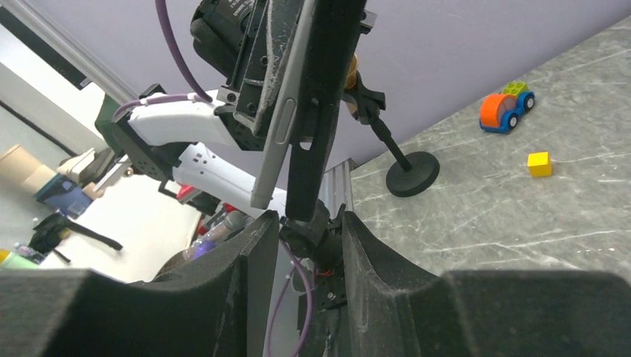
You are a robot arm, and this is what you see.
(1) Is point (434, 213) farther from the camera than point (291, 70)?
Solution: Yes.
(2) Is point (571, 141) more in the foreground than point (86, 80)?
Solution: Yes.
(3) hey which is further back, point (361, 134) or point (493, 244)
Solution: Point (361, 134).
(4) Range to point (474, 100)? Report lengths in inches.
Solution: 28.4 inches.
(5) Quick check: how far is point (361, 134) from point (291, 70)? Report lengths in inches.
Solution: 27.7 inches.
